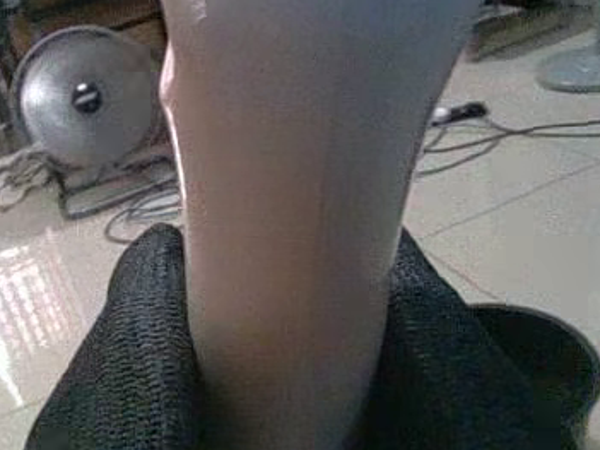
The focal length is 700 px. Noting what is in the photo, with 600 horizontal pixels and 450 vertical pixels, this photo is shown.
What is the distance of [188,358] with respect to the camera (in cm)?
6.6

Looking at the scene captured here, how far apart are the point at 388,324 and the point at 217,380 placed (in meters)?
0.019

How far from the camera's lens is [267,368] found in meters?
0.065

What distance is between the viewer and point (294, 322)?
0.202ft

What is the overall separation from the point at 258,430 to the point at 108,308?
0.066 ft

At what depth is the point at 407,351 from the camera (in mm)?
72

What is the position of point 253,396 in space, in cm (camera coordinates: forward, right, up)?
(6.7, -0.4, -1.6)

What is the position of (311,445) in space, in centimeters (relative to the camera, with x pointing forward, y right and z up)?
(7.1, 0.1, -2.2)

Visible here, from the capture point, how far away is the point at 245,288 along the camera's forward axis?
2.38 inches

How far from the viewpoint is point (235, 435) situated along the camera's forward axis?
70 mm

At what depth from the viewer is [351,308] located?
0.208 feet

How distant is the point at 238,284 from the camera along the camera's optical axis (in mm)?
61

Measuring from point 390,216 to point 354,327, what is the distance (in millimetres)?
11

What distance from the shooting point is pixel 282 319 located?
6.2 centimetres

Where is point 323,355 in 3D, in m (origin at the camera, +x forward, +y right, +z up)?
(0.065, 0.002, -0.012)
